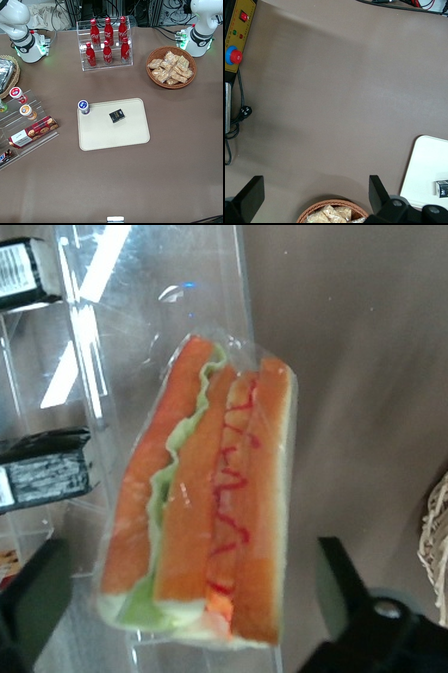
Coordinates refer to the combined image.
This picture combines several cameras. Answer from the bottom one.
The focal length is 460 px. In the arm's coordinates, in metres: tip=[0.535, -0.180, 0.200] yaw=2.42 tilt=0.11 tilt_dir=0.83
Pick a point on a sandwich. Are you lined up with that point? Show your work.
Sandwich: at (203, 496)
Spot straight below the gripper: (196, 545)
Error right in the image: about 0.004 m
Error up in the image: about 0.029 m
Image right, in the arm's axes = (cos(yaw), sin(yaw)) = (cos(2.42), sin(2.42)) = (-0.751, 0.661)
Image up, in the arm's axes = (-sin(yaw), cos(yaw)) = (-0.661, -0.751)
Move = error right * image right + error up * image up = 0.004 * (-0.751, 0.661) + 0.029 * (-0.661, -0.751) = (-0.022, -0.019) m
New position = tip + move = (0.535, -0.180) + (-0.022, -0.019) = (0.513, -0.199) m
Length of the move = sqrt((-0.022)^2 + (-0.019)^2) = 0.029 m
Lined up (within 0.02 m)? 0.029 >= 0.02, so no
